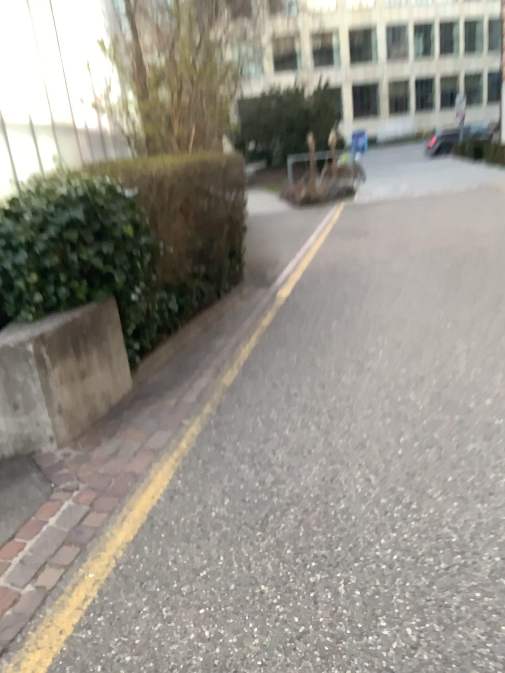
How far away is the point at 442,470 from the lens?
2416 millimetres

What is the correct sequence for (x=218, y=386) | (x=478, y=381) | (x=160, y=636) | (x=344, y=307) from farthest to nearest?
(x=344, y=307)
(x=218, y=386)
(x=478, y=381)
(x=160, y=636)

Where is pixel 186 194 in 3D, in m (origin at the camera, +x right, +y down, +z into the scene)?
(-0.52, -1.09, 4.56)

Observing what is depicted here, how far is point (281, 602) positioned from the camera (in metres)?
1.85

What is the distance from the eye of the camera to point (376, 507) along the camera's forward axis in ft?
7.38

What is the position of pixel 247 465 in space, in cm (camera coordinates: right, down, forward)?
(-2, 65, 271)

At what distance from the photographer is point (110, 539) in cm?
230

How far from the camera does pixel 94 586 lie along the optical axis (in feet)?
6.73

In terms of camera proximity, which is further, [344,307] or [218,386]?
[344,307]

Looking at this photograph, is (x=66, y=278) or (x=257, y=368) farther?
(x=257, y=368)

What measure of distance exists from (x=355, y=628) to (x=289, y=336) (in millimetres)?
2811

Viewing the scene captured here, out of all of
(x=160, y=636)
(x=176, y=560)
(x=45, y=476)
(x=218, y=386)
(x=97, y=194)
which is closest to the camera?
(x=160, y=636)

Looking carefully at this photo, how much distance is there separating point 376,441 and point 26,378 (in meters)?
1.84

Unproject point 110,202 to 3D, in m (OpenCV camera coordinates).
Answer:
(-0.88, -0.79, 3.53)

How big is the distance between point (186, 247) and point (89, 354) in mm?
1678

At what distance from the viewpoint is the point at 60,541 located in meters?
2.31

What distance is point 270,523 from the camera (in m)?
2.26

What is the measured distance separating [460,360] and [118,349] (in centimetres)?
214

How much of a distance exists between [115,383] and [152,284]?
2.82ft

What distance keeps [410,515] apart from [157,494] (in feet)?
3.64

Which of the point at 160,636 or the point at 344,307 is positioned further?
the point at 344,307

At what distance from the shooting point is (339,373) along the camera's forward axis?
359 cm

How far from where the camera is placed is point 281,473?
102 inches
